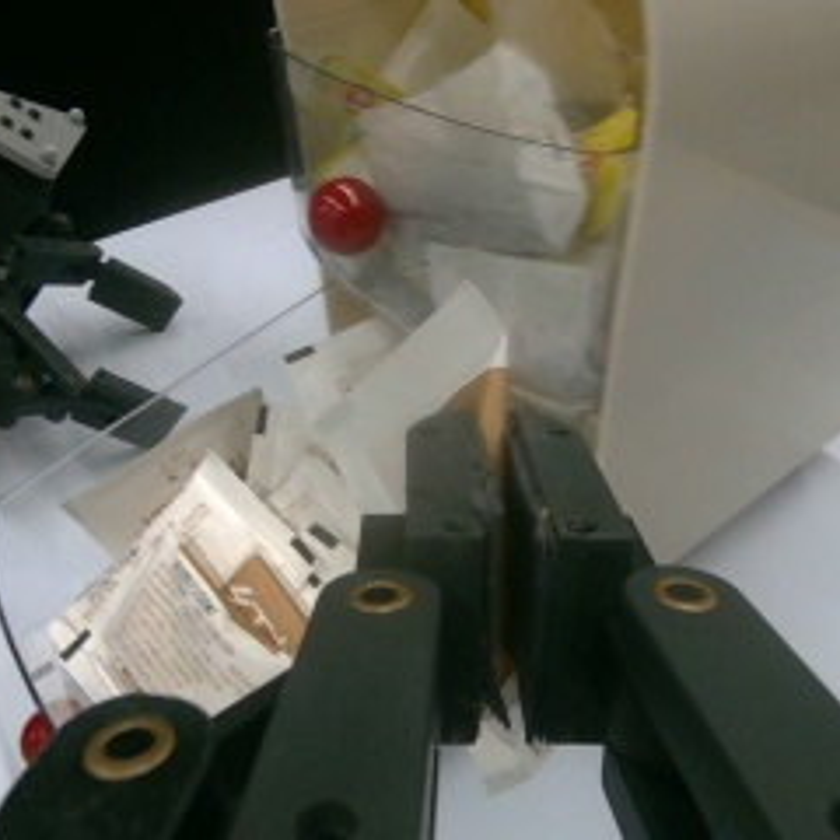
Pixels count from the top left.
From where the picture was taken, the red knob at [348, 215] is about sixteen centimetres away.
